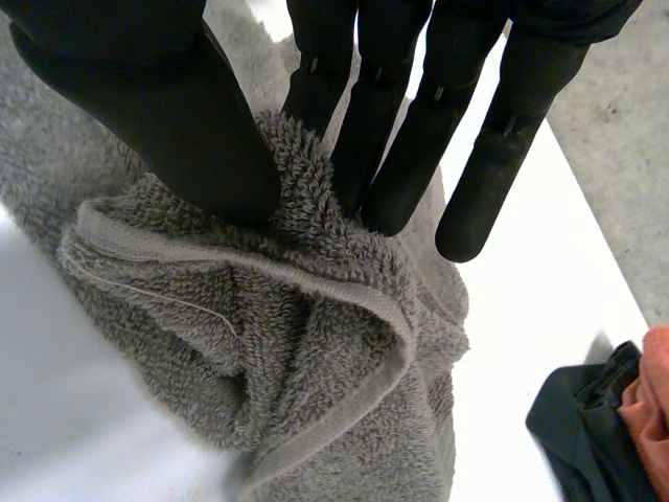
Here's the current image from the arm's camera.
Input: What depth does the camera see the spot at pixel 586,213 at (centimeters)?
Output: approximately 57.6 centimeters
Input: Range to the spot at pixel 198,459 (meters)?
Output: approximately 0.155 meters
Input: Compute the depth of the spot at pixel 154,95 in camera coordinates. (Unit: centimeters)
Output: approximately 6.1 centimeters
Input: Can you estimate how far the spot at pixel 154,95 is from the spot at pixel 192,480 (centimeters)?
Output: approximately 14.8 centimeters
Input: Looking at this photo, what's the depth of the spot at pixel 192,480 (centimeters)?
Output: approximately 15.5 centimeters
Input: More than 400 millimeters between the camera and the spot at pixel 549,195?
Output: yep
